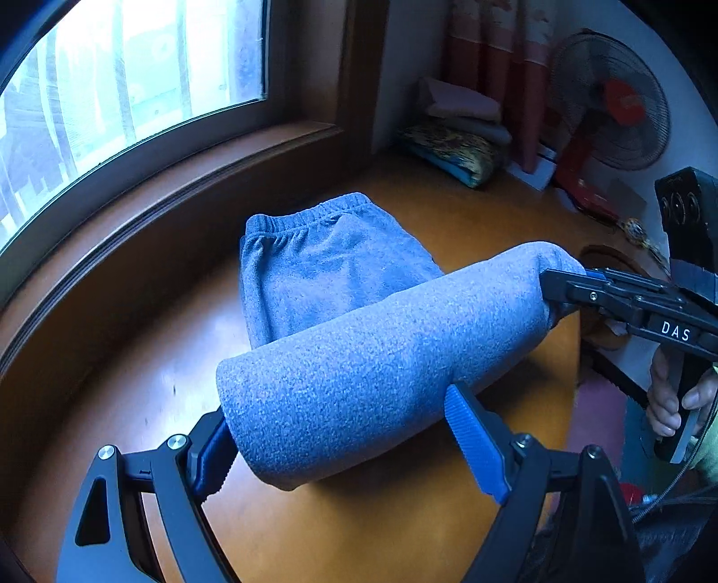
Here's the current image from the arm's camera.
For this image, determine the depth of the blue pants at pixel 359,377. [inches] 3.8 inches
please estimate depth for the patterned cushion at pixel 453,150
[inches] 16.8 inches
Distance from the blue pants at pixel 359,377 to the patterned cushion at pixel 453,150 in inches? 19.2 inches
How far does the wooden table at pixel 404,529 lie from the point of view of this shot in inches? 5.3 inches
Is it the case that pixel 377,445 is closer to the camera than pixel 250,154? yes
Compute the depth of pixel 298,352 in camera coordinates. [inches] 4.0 inches
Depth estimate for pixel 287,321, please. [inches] 7.9 inches
